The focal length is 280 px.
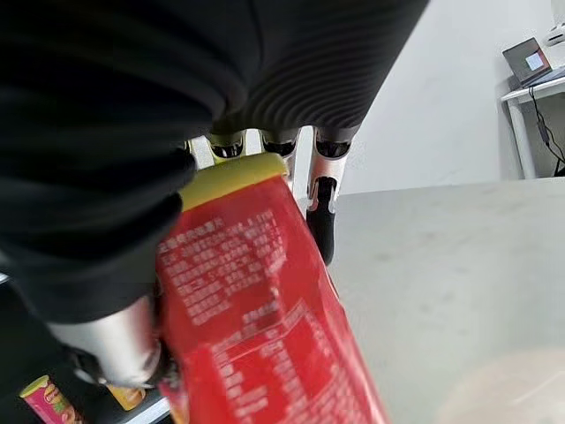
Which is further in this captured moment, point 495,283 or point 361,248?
point 361,248

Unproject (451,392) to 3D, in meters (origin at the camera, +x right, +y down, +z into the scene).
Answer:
(0.141, 0.129, 0.212)

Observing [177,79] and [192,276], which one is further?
[192,276]

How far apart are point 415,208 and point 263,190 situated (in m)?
0.520

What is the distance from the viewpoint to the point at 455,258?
0.352 m

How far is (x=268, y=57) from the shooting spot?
6.0 cm

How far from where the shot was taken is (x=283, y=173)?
0.331ft

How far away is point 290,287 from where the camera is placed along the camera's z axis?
3.72 inches

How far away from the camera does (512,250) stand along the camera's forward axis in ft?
1.067

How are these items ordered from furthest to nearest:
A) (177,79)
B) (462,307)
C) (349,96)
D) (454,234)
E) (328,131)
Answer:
1. (454,234)
2. (462,307)
3. (328,131)
4. (349,96)
5. (177,79)

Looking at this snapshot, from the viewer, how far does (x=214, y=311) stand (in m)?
0.086

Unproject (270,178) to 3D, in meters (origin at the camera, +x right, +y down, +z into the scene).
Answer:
(0.001, -0.016, 0.097)

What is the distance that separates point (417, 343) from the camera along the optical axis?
0.263m

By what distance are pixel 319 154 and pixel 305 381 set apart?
0.300 ft

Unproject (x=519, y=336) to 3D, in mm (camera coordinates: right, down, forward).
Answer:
(210, 93, 230)

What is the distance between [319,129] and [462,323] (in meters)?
0.259

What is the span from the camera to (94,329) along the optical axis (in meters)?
0.062

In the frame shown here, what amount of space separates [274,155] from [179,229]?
0.043 meters

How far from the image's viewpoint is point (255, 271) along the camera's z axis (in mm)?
91

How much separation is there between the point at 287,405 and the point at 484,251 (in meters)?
0.364

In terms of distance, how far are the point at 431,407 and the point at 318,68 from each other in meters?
0.252

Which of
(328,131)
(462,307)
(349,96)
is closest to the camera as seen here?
(349,96)

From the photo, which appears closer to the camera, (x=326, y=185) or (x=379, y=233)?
(x=326, y=185)
